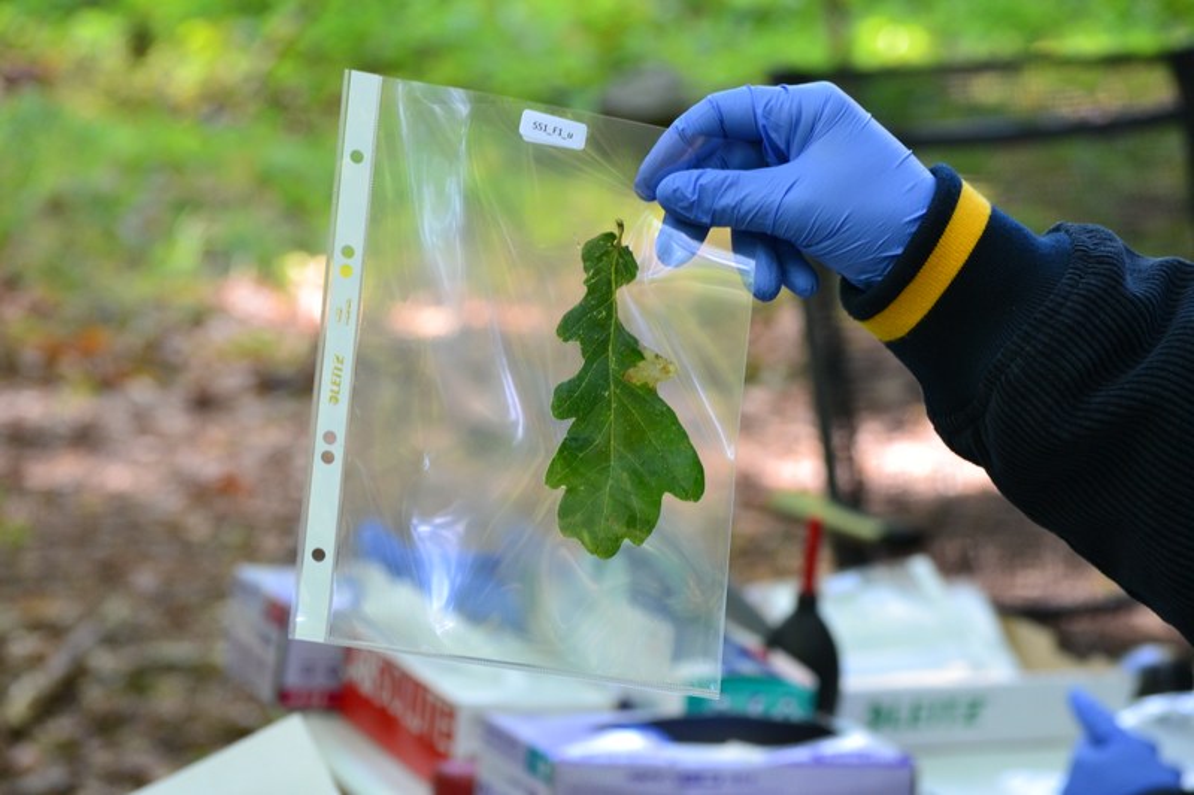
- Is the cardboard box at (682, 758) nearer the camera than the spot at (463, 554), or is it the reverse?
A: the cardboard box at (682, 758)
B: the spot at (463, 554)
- B
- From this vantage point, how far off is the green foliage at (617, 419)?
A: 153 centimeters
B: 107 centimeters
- B
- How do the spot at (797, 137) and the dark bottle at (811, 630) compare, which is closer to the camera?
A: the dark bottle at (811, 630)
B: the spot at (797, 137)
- B
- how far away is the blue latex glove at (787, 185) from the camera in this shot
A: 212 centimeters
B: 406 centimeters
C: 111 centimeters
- C
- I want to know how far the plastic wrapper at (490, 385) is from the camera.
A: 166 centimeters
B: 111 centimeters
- B
